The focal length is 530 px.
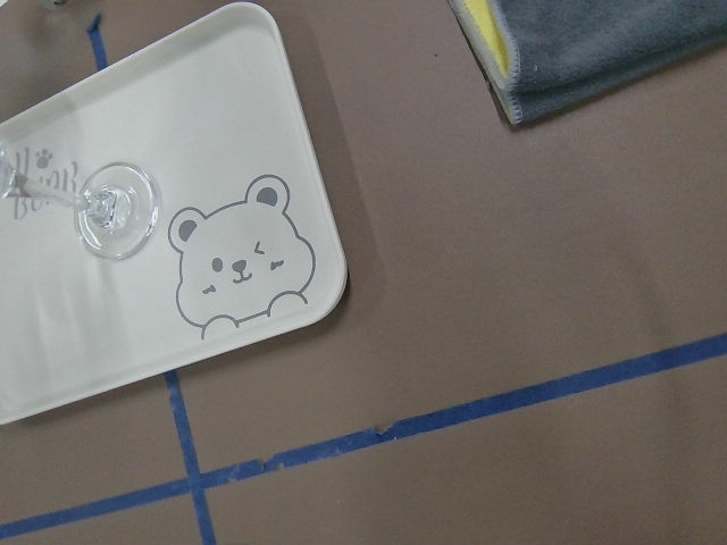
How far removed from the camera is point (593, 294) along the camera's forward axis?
0.921ft

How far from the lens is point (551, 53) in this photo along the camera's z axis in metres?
0.28

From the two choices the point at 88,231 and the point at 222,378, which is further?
the point at 88,231

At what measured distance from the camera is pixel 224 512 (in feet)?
1.08

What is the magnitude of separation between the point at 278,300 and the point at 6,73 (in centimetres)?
31.1

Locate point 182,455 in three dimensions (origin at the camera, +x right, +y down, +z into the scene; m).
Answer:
(-0.119, 0.121, 0.342)

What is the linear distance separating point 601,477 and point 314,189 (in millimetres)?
230

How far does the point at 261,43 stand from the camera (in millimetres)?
354

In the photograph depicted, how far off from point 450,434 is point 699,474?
0.404 feet

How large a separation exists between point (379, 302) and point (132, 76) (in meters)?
0.25

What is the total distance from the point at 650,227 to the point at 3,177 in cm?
34.2

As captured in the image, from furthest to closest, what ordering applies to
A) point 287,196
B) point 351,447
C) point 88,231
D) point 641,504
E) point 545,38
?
1. point 88,231
2. point 287,196
3. point 351,447
4. point 545,38
5. point 641,504

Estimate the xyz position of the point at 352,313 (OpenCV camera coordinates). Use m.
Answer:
(-0.007, 0.026, 0.319)

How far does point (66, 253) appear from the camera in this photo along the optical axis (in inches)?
15.17

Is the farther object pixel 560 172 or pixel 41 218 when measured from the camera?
pixel 41 218

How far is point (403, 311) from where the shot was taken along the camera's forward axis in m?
0.31

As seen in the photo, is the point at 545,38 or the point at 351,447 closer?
the point at 545,38

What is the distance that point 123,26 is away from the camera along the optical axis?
1.288 feet

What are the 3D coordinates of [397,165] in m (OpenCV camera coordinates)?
(0.020, -0.064, 0.320)

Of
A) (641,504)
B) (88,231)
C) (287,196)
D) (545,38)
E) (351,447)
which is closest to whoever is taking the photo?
(641,504)

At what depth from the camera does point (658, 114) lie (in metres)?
0.28

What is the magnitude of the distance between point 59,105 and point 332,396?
0.30 metres

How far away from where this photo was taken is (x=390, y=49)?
12.95 inches
